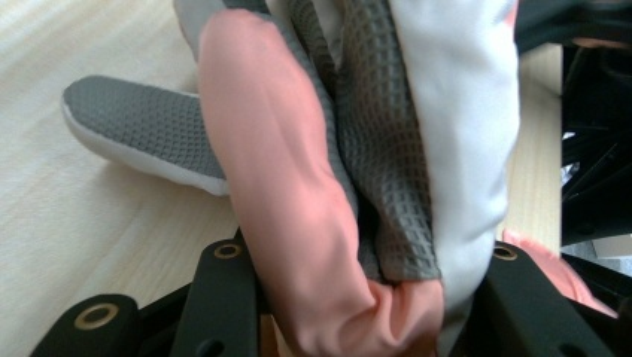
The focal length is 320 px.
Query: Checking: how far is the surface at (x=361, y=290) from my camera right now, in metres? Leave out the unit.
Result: 0.061
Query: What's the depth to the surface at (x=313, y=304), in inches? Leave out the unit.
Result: 2.4
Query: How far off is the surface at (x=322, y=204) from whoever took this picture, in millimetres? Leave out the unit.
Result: 59
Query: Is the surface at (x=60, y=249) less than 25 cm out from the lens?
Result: Yes.
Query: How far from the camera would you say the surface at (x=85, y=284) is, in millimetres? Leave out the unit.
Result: 100
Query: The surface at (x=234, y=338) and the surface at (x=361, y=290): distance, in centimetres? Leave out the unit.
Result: 2.4
